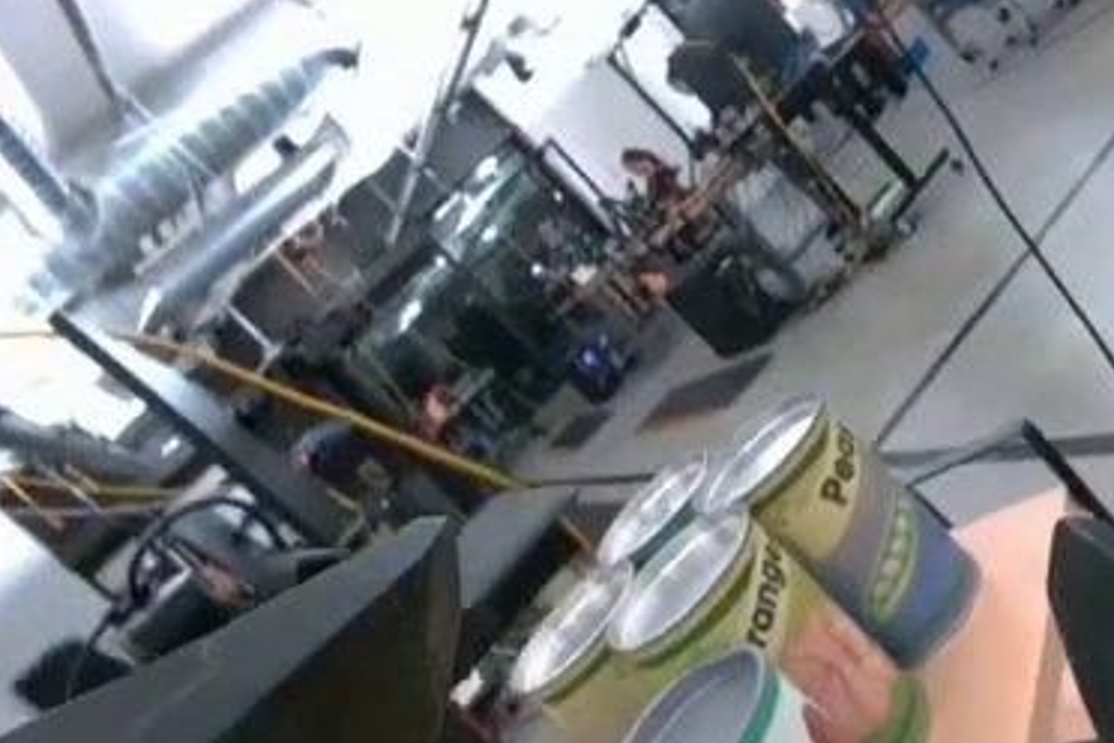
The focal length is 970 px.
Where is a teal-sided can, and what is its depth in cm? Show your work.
Location: (795, 468)
Endpoints: (740, 435), (953, 629)
Size in the image = √((953 - 740)² + (629 - 435)²) = 288 px
Real size ≈ 11.1 cm
Depth = focal length · real size / size in the image = 970 · 11.1 / 288 = 37.4 cm
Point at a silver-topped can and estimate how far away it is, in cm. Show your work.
Location: (663, 495)
Endpoints: (606, 563), (707, 461)
Size in the image = √((707 - 606)² + (563 - 461)²) = 144 px
Real size ≈ 6.3 cm
Depth = focal length · real size / size in the image = 970 · 6.3 / 144 = 42.4 cm
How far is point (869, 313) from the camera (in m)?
4.138
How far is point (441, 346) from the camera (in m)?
4.732
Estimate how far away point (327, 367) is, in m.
4.546
